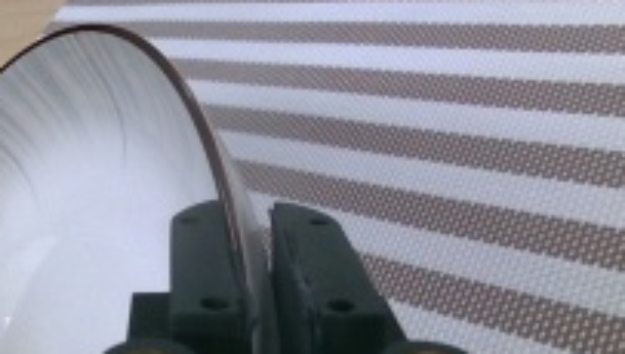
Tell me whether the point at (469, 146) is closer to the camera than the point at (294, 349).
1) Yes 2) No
2

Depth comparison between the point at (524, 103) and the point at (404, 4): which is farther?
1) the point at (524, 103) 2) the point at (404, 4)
2

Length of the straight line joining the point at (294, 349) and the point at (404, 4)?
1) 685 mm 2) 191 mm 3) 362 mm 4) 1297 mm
2

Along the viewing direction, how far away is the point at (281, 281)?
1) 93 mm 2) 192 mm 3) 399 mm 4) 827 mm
1

